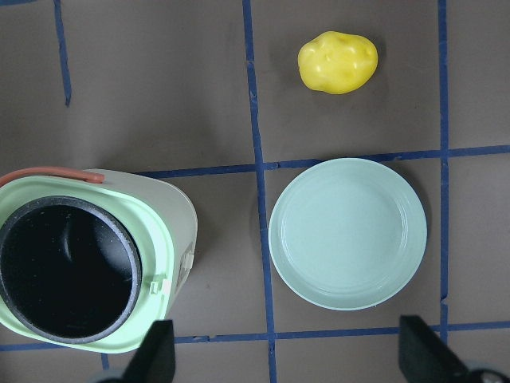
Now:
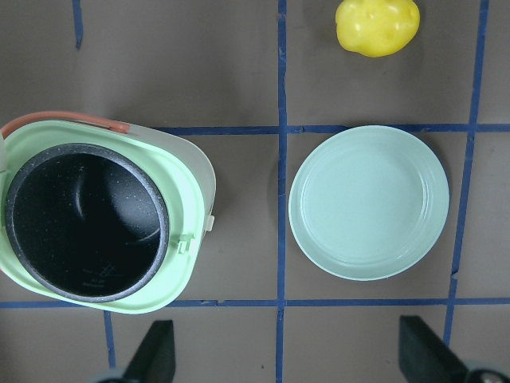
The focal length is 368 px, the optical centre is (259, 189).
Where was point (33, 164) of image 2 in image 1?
[16, 217]
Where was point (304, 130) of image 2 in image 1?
[279, 166]
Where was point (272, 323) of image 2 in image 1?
[264, 357]
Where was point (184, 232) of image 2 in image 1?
[157, 272]
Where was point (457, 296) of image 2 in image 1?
[449, 322]
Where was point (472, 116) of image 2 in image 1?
[443, 142]
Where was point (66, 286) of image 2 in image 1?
[51, 328]
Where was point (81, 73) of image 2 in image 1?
[71, 127]
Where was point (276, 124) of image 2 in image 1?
[253, 161]
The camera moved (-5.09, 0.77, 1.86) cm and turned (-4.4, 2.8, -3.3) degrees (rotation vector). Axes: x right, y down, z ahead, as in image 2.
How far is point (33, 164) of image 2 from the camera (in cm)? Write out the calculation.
Match in image 1: (16, 217)
Lens distortion: small
Corrected for the turn = (16, 217) rotated by (4.4, -2.8, 3.3) degrees = (-11, 174)
Shift in x = -11 - 33 = -44 px
Pixels from centre = -11 - 259 = -270 px
Depth = (focal length × move right - pixels from centre × move ahead) / shift = (368 × (-5.09) - (-270) × 1.86) / (-44) = (-1873.12 - (-502.2)) / (-44) = -1370.92 / (-44) = 31.2 cm
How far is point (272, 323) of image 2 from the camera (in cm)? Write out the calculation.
Match in image 1: (264, 357)
Lens distortion: small
Corrected for the turn = (264, 357) rotated by (4.4, -2.8, 3.3) degrees = (238, 324)
Shift in x = 238 - 272 = -34 px
Pixels from centre = 238 - 259 = -21 px
Depth = (focal length × move right - pixels from centre × move ahead) / shift = (368 × (-5.09) - (-21) × 1.86) / (-34) = (-1873.12 - (-39.06)) / (-34) = -1834.06 / (-34) = 53.9 cm
